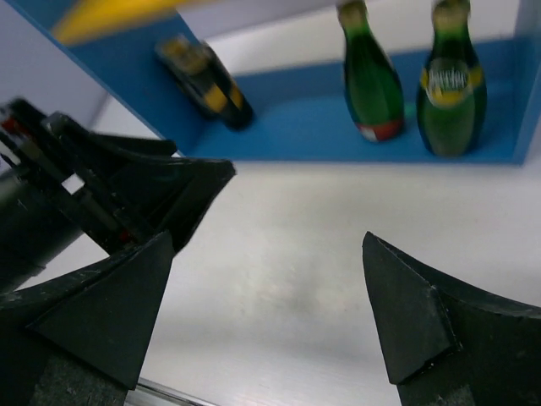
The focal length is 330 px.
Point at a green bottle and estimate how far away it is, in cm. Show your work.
Location: (374, 97)
Opposite edges: (344, 76), (392, 64)
Span in pixels = √((392 - 344)² + (76 - 64)²) = 49 px
Actual span ≈ 5.4 cm
Depth = focal length · actual span / span in pixels = 330 · 5.4 / 49 = 36.4 cm
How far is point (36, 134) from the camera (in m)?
0.157
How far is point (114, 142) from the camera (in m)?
0.272
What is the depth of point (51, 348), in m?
0.073
